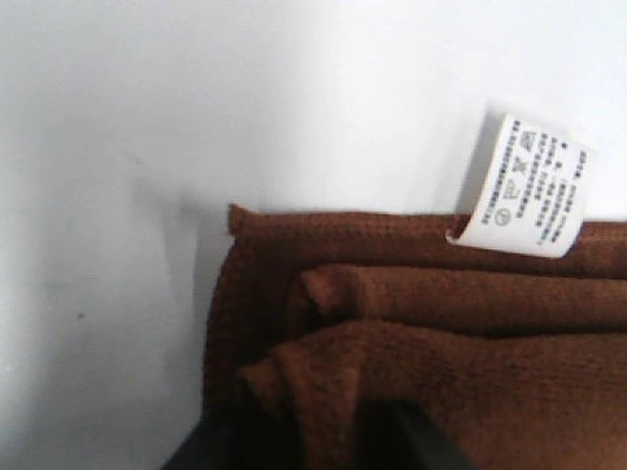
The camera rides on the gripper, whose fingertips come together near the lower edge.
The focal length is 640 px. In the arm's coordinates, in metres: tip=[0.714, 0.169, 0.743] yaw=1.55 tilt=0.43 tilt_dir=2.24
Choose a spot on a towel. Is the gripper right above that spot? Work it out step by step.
Towel: at (545, 390)
Going straight down, the gripper lands at: (310, 451)
Offset right in the picture ≈ 0.045 m
Offset up in the picture ≈ 0.012 m
Picture right, in the arm's axes = (cos(yaw), sin(yaw)) = (cos(1.55), sin(1.55)) = (0.021, 1.000)
Picture up, in the arm's axes = (-sin(yaw), cos(yaw)) = (-1.000, 0.021)
Move = offset right * picture right + offset up * picture up = 0.045 * (0.021, 1.000) + 0.012 * (-1.000, 0.021) = (-0.011, 0.045) m
Target = tip + move = (0.714, 0.169) + (-0.011, 0.045) = (0.703, 0.214) m
Length of the move = sqrt((-0.011)^2 + 0.045^2) = 0.046 m
Lined up (within 0.02 m)? 0.046 >= 0.02, so no
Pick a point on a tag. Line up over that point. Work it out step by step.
Tag: at (527, 185)
Going straight down, the gripper lands at: (310, 451)
Offset right in the picture ≈ 0.048 m
Offset up in the picture ≈ 0.052 m
Picture right, in the arm's axes = (cos(yaw), sin(yaw)) = (cos(1.55), sin(1.55)) = (0.021, 1.000)
Picture up, in the arm's axes = (-sin(yaw), cos(yaw)) = (-1.000, 0.021)
Move = offset right * picture right + offset up * picture up = 0.048 * (0.021, 1.000) + 0.052 * (-1.000, 0.021) = (-0.051, 0.049) m
Target = tip + move = (0.714, 0.169) + (-0.051, 0.049) = (0.663, 0.218) m
Length of the move = sqrt((-0.051)^2 + 0.049^2) = 0.071 m
Lined up already (within 0.02 m)? 0.071 >= 0.02, so no
